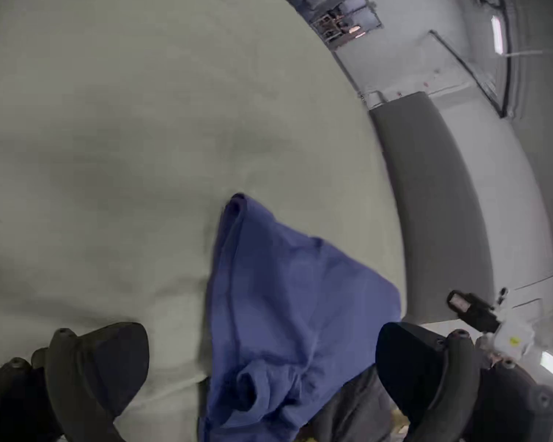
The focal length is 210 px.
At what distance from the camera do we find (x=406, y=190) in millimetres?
1044

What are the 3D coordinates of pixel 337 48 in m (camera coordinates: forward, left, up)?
(5.286, -2.163, 5.786)

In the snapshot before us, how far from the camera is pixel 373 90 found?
263.28 inches

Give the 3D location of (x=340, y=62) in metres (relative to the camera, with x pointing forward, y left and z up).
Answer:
(5.805, -2.353, 5.567)

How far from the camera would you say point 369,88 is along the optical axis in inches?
262.33

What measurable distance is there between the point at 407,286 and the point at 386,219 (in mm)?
409

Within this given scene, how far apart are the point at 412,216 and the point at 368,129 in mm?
551

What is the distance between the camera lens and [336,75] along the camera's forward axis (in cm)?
76.5

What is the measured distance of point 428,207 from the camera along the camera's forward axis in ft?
3.085

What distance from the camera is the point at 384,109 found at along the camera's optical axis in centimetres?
126.5

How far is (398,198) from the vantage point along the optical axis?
1.064 m

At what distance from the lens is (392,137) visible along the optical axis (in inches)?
46.60

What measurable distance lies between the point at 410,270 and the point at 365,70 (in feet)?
26.411

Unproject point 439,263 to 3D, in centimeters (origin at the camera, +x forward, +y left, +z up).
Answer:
(82.7, -81.6, -20.7)

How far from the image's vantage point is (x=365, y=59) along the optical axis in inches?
215.59
